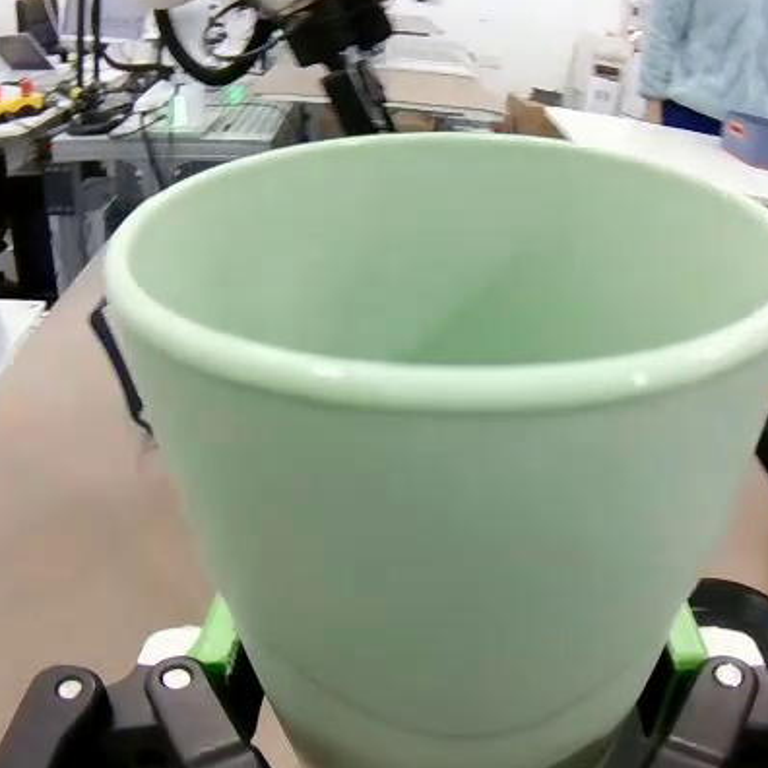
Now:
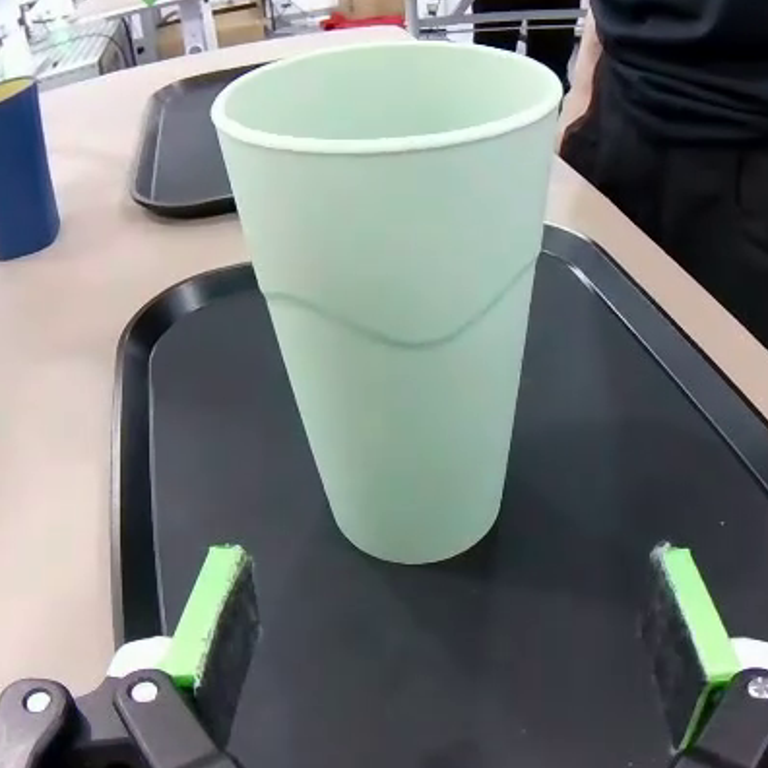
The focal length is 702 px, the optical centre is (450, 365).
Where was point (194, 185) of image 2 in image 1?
hidden
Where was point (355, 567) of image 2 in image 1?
out of view
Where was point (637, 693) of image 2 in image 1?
out of view
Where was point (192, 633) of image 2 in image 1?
on the gripper
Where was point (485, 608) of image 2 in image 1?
out of view
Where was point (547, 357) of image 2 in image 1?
hidden
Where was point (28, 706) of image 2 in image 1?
on the gripper
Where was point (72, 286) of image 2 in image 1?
hidden
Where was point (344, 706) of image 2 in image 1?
out of view
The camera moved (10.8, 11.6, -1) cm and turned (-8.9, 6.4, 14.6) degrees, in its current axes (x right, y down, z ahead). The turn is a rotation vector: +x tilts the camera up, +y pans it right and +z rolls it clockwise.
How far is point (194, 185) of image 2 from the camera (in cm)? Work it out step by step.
In image 1: hidden, so can't triangulate
Depth by eye ≈ 50.0 cm
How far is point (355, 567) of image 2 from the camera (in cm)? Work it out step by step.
In image 1: out of view, so can't triangulate
Depth by eye ≈ 24.7 cm
